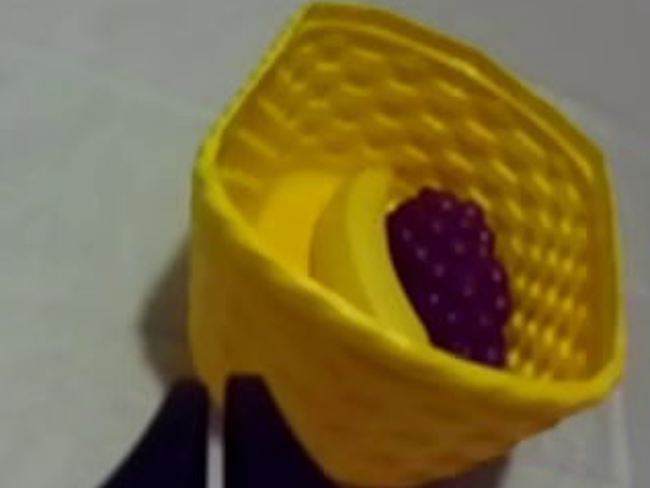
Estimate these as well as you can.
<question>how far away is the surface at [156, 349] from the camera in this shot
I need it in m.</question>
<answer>Approximately 0.336 m.</answer>
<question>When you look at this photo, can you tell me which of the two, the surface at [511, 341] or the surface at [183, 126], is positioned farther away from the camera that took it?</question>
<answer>The surface at [183, 126] is the farther one.</answer>
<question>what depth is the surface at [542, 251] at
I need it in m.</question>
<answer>About 0.403 m from the camera.</answer>
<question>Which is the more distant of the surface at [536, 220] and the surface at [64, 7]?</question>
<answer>the surface at [64, 7]</answer>
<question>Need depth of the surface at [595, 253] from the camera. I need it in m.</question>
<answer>0.360 m from the camera.</answer>
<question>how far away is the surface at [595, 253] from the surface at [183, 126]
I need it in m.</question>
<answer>It's about 0.236 m.</answer>
